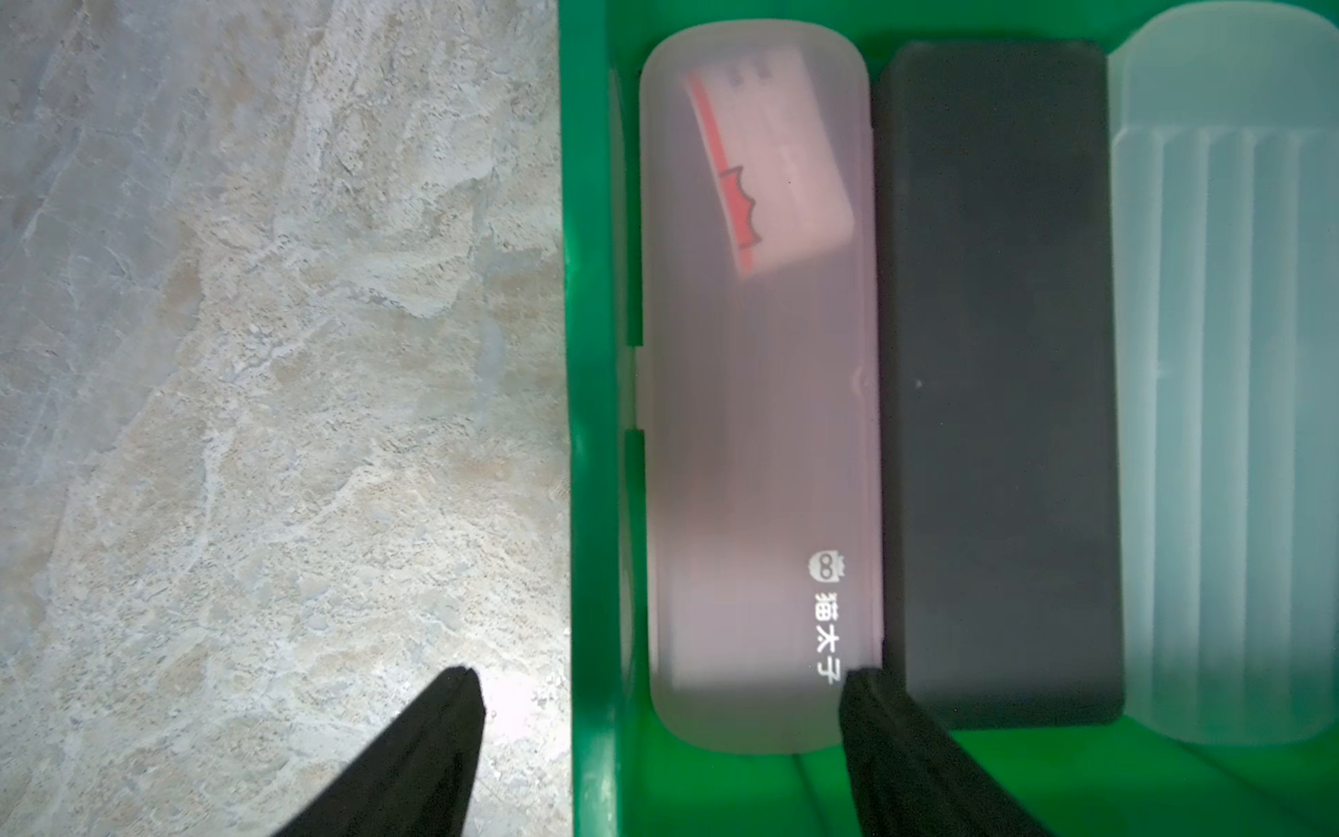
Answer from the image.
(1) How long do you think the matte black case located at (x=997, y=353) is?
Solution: 192 millimeters
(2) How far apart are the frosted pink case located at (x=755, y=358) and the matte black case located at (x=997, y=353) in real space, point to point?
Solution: 72 millimeters
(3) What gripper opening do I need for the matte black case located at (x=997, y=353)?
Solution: 69 millimeters
